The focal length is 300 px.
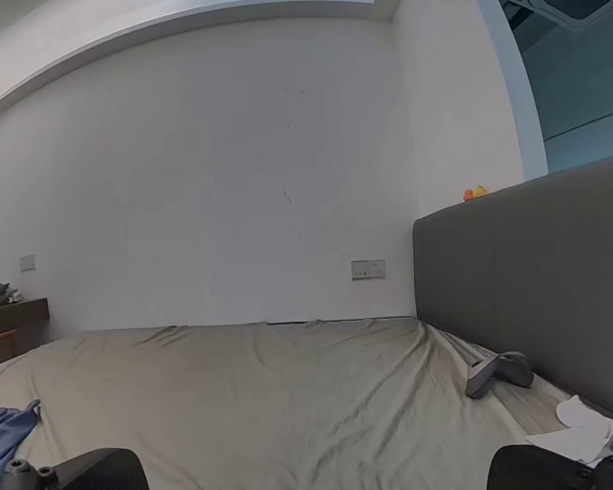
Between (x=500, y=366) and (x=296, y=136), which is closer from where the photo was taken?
(x=500, y=366)

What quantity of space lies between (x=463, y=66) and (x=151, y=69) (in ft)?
5.600

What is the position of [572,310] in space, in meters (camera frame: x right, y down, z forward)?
(0.559, 0.106, 0.464)

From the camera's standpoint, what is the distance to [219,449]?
42.1 centimetres

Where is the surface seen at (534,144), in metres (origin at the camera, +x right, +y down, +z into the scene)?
(0.664, -0.337, 0.718)

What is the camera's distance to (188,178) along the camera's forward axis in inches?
60.61

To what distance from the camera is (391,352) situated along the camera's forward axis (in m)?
0.903

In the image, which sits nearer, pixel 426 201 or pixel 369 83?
pixel 426 201

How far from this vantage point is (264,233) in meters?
1.530

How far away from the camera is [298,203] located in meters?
1.541

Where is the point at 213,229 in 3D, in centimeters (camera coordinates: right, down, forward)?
(-47.6, -9.3, 152.7)

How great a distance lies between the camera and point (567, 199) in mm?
486

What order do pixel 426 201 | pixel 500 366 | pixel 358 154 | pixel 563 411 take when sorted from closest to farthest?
pixel 563 411
pixel 500 366
pixel 426 201
pixel 358 154

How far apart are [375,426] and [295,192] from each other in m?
1.240

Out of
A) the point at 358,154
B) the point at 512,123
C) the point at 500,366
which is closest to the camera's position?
the point at 500,366

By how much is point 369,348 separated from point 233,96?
1478 mm

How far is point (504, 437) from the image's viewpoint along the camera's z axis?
0.362 metres

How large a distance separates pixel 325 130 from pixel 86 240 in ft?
4.901

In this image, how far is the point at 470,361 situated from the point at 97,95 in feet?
7.937

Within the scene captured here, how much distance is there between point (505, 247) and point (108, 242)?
1.852 m

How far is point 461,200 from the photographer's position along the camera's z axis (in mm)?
1088

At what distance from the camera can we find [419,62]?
1.324 meters
